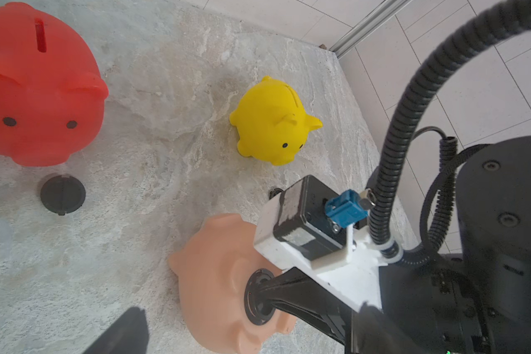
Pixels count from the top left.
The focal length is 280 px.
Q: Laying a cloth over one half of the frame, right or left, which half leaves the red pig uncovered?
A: Right
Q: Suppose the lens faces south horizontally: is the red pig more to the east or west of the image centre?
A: East
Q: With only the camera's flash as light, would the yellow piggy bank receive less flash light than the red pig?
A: Yes
